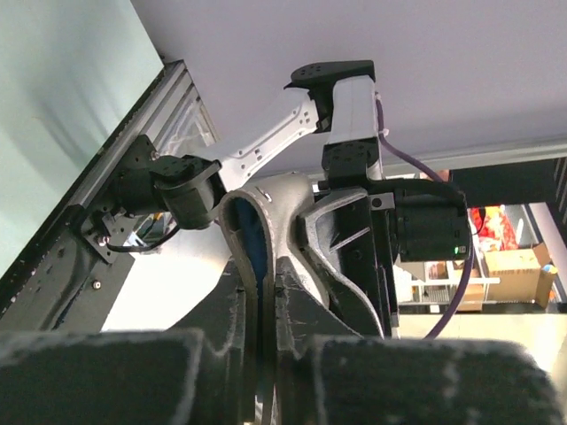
How much distance separates the camera from the spot at pixel [127, 228] (mm)? 509mm
At what distance from the camera does the spot at pixel [152, 181] appear (mm)? 469mm
Can you tell how far the spot at pixel [71, 322] is from the camera (mm)? 414mm
Check whether the distance from the camera to the spot at pixel [180, 144] exceeds 1000mm. (Y/N) N
Depth of the spot at pixel [474, 34] from the viewer (mm)? 603mm
What's the as-the-crow-flies distance from the spot at pixel [474, 34] to the spot at pixel [127, 228] (mm)? 599mm
Compute the depth of the spot at pixel [359, 220] in camera coordinates. Give it in mm. 229mm
I want to know how far the spot at pixel [333, 308] is from the camera. Give it in mm. 213mm
